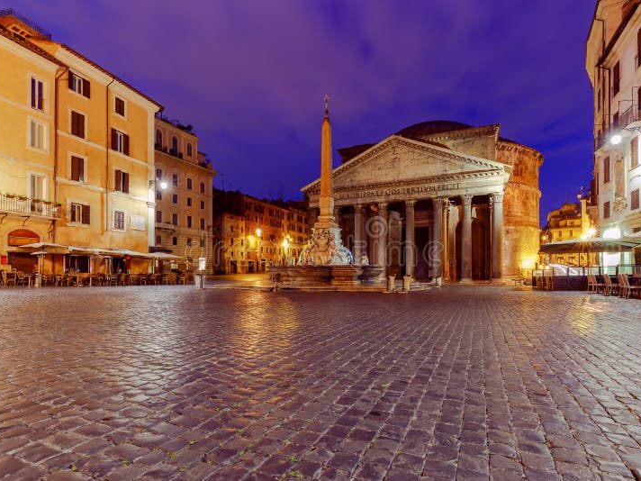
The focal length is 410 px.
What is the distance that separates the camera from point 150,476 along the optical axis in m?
2.26

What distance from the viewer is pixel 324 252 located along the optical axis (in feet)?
70.2

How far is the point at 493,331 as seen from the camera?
7.43m

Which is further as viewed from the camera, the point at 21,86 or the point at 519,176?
the point at 519,176

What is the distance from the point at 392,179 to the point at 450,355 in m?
34.1

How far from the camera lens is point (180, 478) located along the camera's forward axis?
2.25 m

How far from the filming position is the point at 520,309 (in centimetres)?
1168

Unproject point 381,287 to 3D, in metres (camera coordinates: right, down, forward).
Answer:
(2.85, 2.22, 19.19)

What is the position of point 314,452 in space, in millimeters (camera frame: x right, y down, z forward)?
(-37, 1333, 2570)

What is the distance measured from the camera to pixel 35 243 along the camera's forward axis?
22.5 m

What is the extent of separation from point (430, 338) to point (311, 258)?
15321 mm

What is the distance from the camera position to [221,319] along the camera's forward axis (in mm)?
8984

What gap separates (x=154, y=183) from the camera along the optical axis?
108ft

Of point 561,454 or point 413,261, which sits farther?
point 413,261

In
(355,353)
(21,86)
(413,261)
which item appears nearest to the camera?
(355,353)

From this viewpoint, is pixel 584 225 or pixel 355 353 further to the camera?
pixel 584 225

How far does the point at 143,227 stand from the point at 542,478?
3278cm

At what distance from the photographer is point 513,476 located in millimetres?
2312

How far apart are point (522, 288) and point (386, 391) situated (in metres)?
23.2

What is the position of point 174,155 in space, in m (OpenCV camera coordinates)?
(-15.59, -9.06, 43.56)

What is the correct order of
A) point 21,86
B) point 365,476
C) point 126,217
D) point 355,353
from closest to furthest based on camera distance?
1. point 365,476
2. point 355,353
3. point 21,86
4. point 126,217

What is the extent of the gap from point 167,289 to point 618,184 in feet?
86.4

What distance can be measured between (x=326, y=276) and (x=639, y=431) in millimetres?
17377
